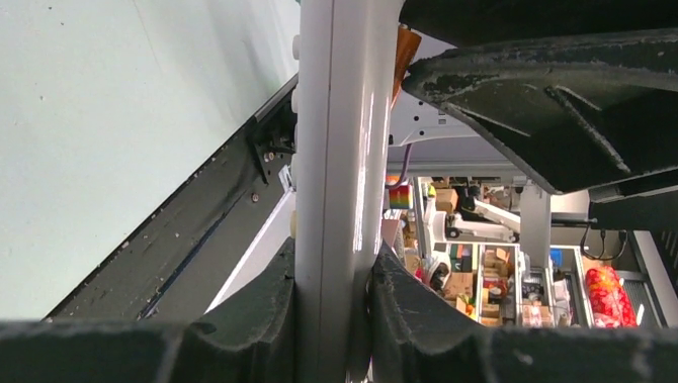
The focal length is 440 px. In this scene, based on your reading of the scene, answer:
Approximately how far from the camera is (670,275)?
4210 mm

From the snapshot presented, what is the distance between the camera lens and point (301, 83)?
8.9 centimetres

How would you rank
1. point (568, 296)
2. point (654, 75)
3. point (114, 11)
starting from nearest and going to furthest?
point (654, 75) → point (114, 11) → point (568, 296)

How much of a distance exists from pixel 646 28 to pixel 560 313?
15.244 ft

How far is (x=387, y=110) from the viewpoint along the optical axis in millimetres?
100

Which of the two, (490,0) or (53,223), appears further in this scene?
(53,223)

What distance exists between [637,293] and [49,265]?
17.120ft

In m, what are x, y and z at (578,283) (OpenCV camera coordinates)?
(2.312, 0.890, 4.167)

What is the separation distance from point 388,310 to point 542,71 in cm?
6.7

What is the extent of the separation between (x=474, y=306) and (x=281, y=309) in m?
4.497

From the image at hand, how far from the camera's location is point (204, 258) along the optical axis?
0.435 meters

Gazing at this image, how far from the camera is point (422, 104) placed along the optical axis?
50.4cm

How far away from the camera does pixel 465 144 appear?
2.871 feet

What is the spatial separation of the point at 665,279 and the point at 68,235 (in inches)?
206.02

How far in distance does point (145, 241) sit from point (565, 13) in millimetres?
348

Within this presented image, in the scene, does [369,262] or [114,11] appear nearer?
[369,262]

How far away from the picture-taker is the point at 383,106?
0.096 meters

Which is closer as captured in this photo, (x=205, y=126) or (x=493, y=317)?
(x=205, y=126)

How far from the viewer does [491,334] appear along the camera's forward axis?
0.125 ft

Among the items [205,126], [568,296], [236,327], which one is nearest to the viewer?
[236,327]

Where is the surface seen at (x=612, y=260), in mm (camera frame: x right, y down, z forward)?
(2878, 724, 4520)

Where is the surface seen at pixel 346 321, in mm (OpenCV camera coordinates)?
(2, 31, 102)

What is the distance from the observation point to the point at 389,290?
0.315ft
